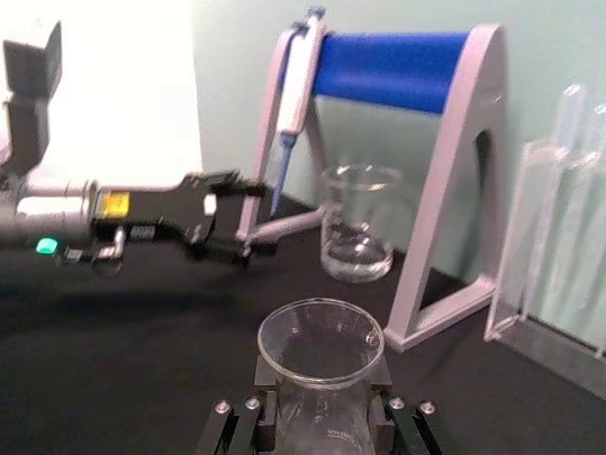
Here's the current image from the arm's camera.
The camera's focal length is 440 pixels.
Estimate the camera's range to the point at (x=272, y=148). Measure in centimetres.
56.6 centimetres

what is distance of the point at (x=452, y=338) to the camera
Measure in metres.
0.418 metres

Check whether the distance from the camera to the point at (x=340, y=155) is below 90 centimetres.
yes

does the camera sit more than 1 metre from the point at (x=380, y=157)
no

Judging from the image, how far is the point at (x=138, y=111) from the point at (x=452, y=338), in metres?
0.884 metres

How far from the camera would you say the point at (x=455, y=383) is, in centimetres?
36.2 centimetres

